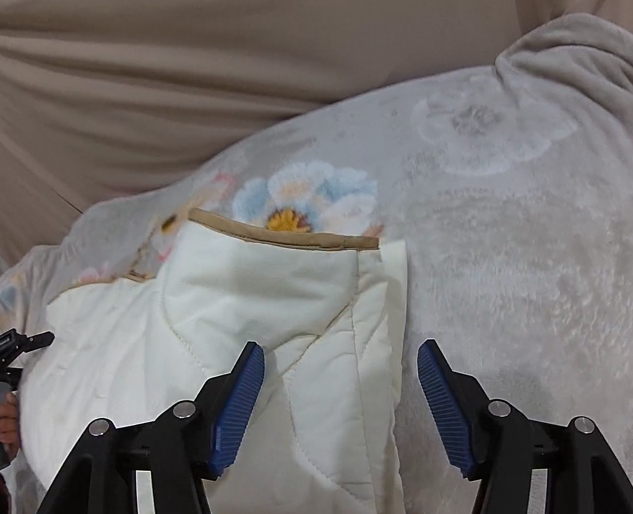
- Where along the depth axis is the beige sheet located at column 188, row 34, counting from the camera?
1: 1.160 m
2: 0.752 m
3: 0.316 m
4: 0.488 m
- 3: 0.316 m
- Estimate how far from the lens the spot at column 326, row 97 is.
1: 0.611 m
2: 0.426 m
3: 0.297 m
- 2: 0.426 m
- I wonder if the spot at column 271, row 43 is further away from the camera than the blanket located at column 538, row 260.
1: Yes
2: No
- 1: Yes
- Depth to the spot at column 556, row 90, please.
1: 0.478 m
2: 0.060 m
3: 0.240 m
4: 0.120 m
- 3: 0.240 m
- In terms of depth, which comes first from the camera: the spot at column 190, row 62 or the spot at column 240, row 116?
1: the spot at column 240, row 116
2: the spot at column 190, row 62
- 2: the spot at column 190, row 62
